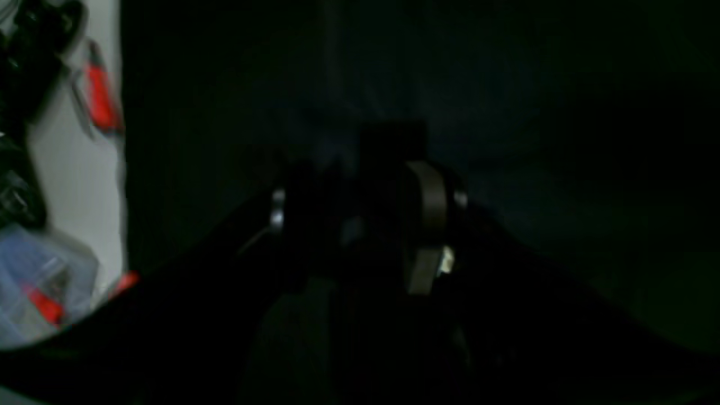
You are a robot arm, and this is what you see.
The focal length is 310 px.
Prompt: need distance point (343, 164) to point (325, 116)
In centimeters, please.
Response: 3.9 cm

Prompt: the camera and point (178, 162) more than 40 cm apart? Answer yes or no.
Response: No

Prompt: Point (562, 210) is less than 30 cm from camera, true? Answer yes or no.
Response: Yes

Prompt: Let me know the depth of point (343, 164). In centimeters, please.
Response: 21.0 cm

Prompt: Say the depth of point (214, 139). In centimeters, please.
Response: 26.5 cm

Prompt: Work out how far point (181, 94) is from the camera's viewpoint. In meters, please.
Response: 0.289 m

